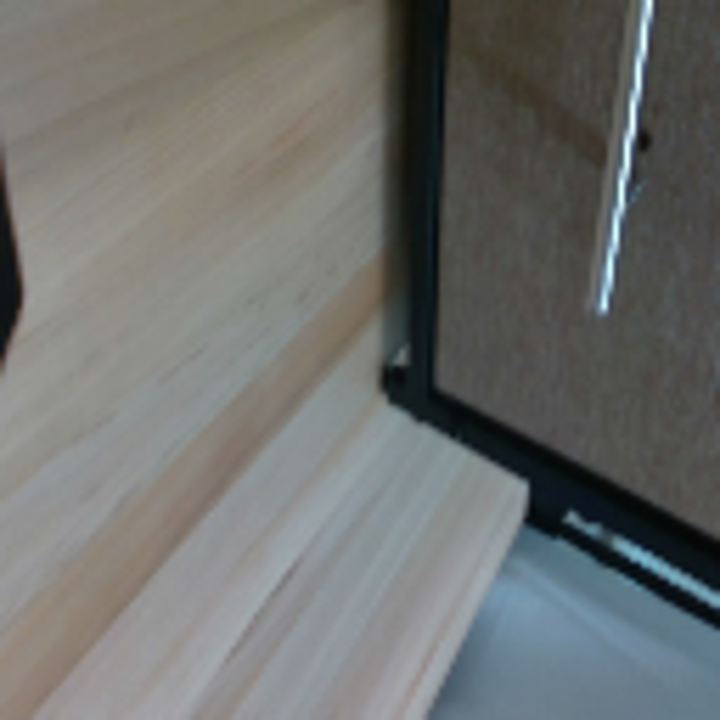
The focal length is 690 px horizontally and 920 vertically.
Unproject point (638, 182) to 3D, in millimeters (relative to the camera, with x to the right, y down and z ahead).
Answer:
(120, -57, 302)

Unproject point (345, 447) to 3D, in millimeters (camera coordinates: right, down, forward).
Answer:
(-8, 37, 387)

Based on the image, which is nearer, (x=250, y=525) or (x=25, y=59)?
(x=25, y=59)

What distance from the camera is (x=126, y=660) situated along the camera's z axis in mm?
276

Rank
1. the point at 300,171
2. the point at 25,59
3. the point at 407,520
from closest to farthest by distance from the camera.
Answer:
the point at 25,59
the point at 300,171
the point at 407,520

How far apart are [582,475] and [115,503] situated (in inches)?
9.11

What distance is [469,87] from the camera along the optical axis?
332mm

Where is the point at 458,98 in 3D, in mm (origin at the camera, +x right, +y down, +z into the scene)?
(47, -94, 337)

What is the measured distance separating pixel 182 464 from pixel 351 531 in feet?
0.49

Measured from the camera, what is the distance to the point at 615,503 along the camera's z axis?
35.4 cm

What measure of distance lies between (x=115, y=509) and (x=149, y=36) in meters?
0.12

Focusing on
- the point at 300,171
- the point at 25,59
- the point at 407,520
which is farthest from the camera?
the point at 407,520

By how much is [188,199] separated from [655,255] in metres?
0.20

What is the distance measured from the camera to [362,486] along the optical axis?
0.41 meters

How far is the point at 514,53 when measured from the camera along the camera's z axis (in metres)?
0.32

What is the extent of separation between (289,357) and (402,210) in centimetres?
10.5

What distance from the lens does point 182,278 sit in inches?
10.08

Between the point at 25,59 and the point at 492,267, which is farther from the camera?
the point at 492,267

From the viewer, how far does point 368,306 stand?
1.241ft

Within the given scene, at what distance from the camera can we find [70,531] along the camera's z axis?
238mm

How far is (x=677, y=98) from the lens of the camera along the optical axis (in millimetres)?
284

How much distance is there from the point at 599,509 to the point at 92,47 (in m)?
0.28

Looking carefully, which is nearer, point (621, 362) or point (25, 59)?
point (25, 59)
